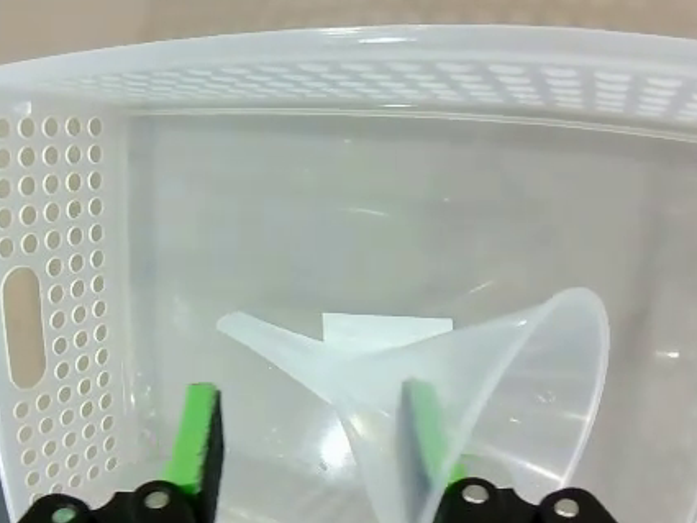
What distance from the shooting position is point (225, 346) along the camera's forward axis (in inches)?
9.73

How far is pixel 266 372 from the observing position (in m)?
0.24

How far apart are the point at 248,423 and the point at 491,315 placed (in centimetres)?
11.7

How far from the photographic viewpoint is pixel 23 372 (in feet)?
0.73

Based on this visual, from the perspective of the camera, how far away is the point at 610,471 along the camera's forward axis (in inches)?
7.41

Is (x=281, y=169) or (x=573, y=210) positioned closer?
(x=573, y=210)

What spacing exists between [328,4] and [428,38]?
3.86 inches

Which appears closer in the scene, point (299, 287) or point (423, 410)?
point (423, 410)

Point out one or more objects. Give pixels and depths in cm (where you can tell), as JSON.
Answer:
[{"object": "white perforated basket", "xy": [30, 333], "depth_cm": 22.4}, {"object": "clear plastic funnel", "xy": [504, 382]}]

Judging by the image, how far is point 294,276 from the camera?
0.747 ft

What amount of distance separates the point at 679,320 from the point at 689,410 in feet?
0.10

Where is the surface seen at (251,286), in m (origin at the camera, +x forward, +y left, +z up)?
(0.237, 0.039, -0.010)

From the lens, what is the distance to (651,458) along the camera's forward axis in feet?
0.60

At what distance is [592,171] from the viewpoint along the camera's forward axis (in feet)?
0.58

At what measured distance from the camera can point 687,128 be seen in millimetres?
158

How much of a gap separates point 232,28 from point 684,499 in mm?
247

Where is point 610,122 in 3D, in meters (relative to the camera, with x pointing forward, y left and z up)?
(0.170, -0.082, 0.043)

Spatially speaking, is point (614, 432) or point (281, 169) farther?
point (281, 169)
